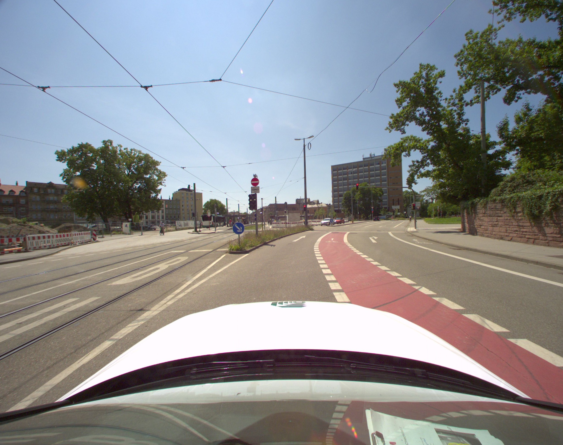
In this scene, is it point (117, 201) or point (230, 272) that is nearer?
point (230, 272)

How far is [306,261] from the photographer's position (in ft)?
25.7

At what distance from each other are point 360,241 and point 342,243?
2101mm

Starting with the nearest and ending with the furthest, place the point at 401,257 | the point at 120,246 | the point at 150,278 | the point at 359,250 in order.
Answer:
the point at 150,278 < the point at 401,257 < the point at 359,250 < the point at 120,246

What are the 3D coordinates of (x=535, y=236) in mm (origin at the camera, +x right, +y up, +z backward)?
(11684, -691, -9840)

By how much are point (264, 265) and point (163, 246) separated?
9.93m

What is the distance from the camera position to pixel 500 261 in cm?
743

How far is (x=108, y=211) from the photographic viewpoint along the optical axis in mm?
46388

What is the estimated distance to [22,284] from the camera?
218 inches

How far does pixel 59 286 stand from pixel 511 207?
1860 cm

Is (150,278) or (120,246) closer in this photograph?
(150,278)

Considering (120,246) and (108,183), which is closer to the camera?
(120,246)

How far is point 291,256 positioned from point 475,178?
18.4 metres

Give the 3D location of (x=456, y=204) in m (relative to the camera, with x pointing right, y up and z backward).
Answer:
(18.42, 1.82, -22.69)

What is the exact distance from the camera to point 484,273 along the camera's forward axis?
5.86 meters

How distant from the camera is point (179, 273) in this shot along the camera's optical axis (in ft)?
20.7

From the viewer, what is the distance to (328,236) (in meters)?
18.5

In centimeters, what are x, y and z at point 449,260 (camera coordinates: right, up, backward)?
(593, -142, -763)

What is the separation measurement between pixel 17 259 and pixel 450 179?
29.1m

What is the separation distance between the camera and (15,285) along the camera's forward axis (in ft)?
18.0

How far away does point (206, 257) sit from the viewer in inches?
355

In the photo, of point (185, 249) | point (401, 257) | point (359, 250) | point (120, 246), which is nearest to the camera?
point (401, 257)

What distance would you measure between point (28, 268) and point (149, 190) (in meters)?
52.4
